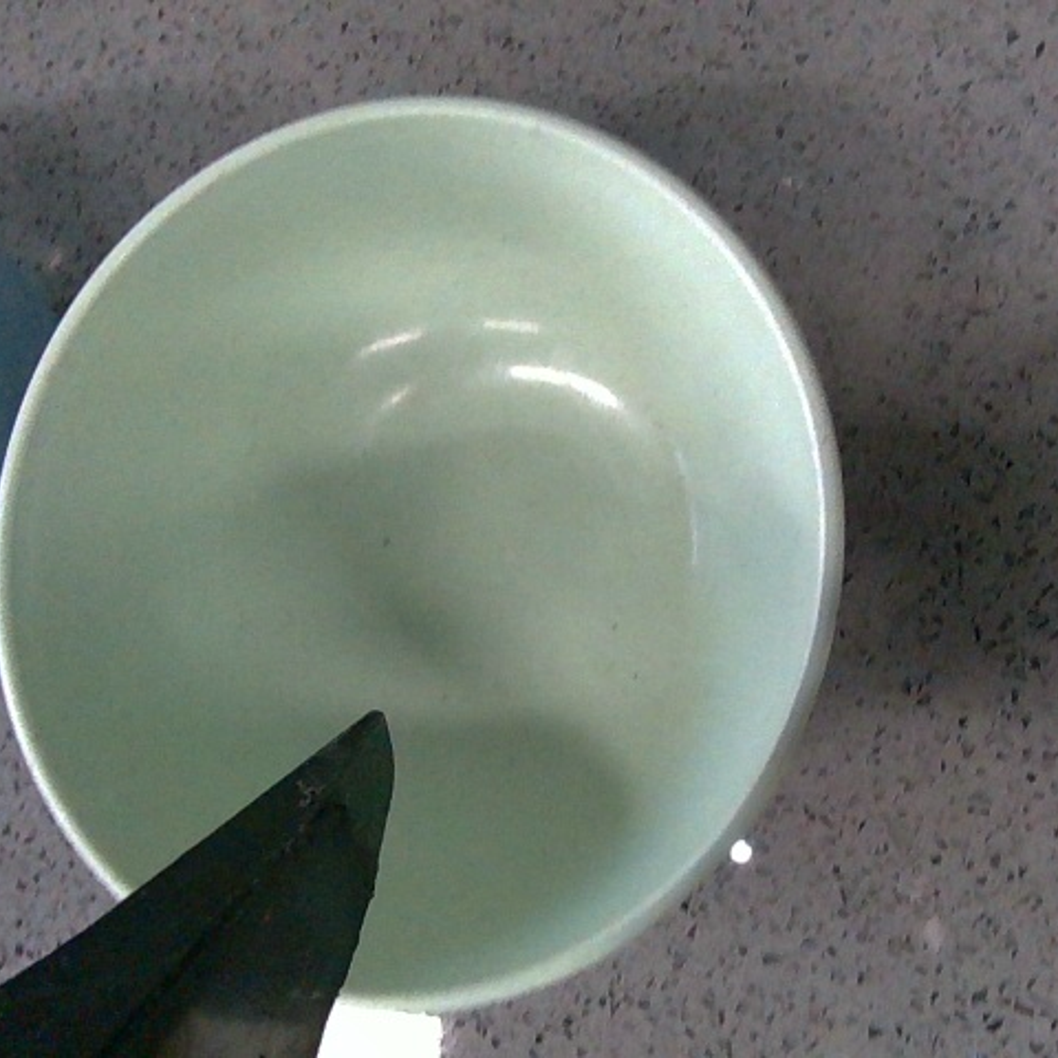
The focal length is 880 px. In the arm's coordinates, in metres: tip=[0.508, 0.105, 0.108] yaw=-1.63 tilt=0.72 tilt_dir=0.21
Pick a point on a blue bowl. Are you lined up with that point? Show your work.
Blue bowl: pixel (5, 320)
Where the gripper would land if lowered vertically: (743, 730)
Gap right in the image ~ -0.133 m
Gap up in the image ~ 0.067 m
Image right, in the arm's axes = (cos(yaw), sin(yaw)) = (cos(-1.63), sin(-1.63)) = (-0.059, -0.998)
Image up, in the arm's axes = (-sin(yaw), cos(yaw)) = (0.998, -0.059)
Move = gap right * image right + gap up * image up = -0.133 * (-0.059, -0.998) + 0.067 * (0.998, -0.059) = (0.075, 0.129) m
Goal = tip + move = (0.508, 0.105) + (0.075, 0.129) = (0.583, 0.234) m
Length of the move = sqrt(0.075**2 + 0.129**2) = 0.149 m
Lined up (within 0.02 m)? 0.149 >= 0.02, so no
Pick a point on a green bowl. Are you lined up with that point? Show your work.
Green bowl: pixel (430, 424)
Where the gripper would land if lowered vertically: (743, 730)
Gap right in the image ~ -0.070 m
Gap up in the image ~ 0.057 m
Image right, in the arm's axes = (cos(yaw), sin(yaw)) = (cos(-1.63), sin(-1.63)) = (-0.059, -0.998)
Image up, in the arm's axes = (-sin(yaw), cos(yaw)) = (0.998, -0.059)
Move = gap right * image right + gap up * image up = -0.070 * (-0.059, -0.998) + 0.057 * (0.998, -0.059) = (0.061, 0.066) m
Goal = tip + move = (0.508, 0.105) + (0.061, 0.066) = (0.569, 0.171) m
Length of the move = sqrt(0.061**2 + 0.066**2) = 0.090 m
Lined up (within 0.02 m)? 0.090 >= 0.02, so no
